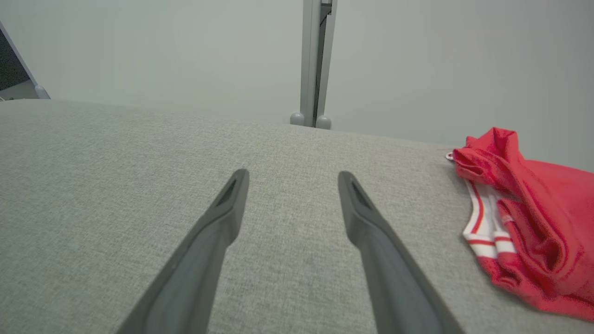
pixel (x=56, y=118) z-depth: 323 millimeters
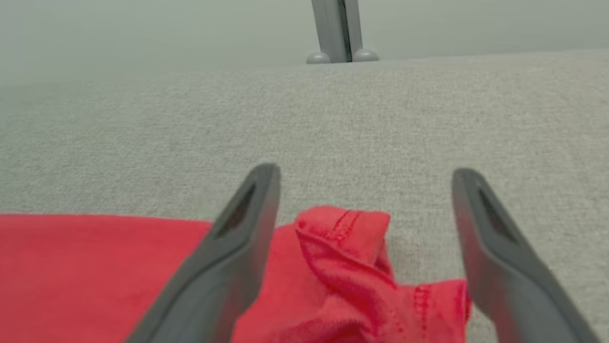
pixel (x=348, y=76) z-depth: 343 millimeters
